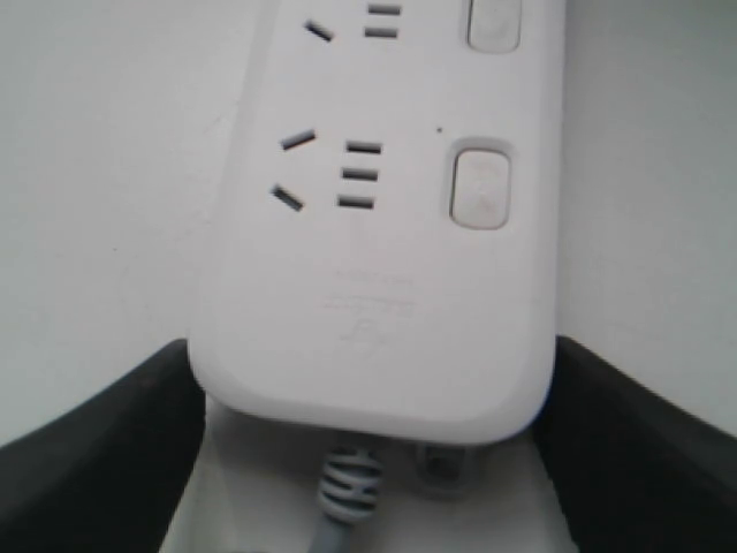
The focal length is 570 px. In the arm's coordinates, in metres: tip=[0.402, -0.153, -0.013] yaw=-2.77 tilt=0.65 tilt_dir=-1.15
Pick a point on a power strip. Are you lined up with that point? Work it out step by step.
Power strip: pixel (377, 300)
Going straight down, the gripper lands at: (374, 402)
Error right in the image ≈ 0.001 m
Error up in the image ≈ 0.017 m
Image right, in the arm's axes = (cos(yaw), sin(yaw)) = (cos(-2.77), sin(-2.77)) = (-0.932, -0.363)
Image up, in the arm's axes = (-sin(yaw), cos(yaw)) = (0.363, -0.932)
Move = error right × image right + error up × image up = 0.001 × (-0.932, -0.363) + 0.017 × (0.363, -0.932) = (0.005, -0.016) m
New position = tip + move = (0.402, -0.153) + (0.005, -0.016) = (0.407, -0.169) m
Distance to move = √(0.005² + (-0.016)²) = 0.017 m
Lined up (within 0.02 m)? 0.017 < 0.02, so yes
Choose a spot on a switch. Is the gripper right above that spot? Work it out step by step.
Switch: pixel (479, 206)
Going straight down, the gripper lands at: (374, 402)
Error right in the image ≈ 0.021 m
Error up in the image ≈ 0.035 m
Image right, in the arm's axes = (cos(yaw), sin(yaw)) = (cos(-2.77), sin(-2.77)) = (-0.932, -0.363)
Image up, in the arm's axes = (-sin(yaw), cos(yaw)) = (0.363, -0.932)
Move = error right × image right + error up × image up = 0.021 × (-0.932, -0.363) + 0.035 × (0.363, -0.932) = (-0.007, -0.040) m
New position = tip + move = (0.402, -0.153) + (-0.007, -0.040) = (0.395, -0.193) m
Distance to move = √((-0.007)² + (-0.040)²) = 0.041 m
Lined up (within 0.02 m)? 0.041 ≥ 0.02, so no
